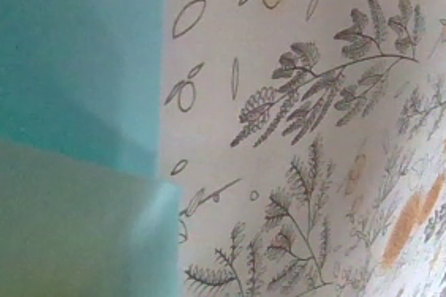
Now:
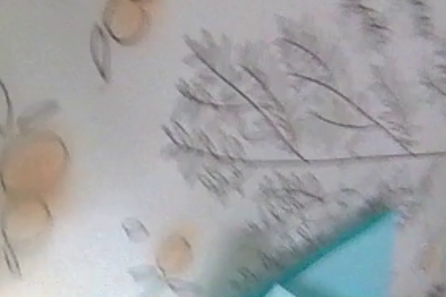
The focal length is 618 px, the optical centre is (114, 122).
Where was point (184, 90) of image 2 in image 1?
out of view
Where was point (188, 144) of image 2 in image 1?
out of view
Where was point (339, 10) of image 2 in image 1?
out of view
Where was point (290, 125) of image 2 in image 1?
out of view
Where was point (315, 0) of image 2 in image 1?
out of view
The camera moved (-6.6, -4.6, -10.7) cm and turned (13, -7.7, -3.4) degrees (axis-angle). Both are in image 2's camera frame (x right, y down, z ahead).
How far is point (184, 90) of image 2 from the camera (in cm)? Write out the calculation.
In image 1: out of view, so can't triangulate
Depth ≈ 12.0 cm
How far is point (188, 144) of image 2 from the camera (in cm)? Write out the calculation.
In image 1: out of view, so can't triangulate
Depth ≈ 12.5 cm
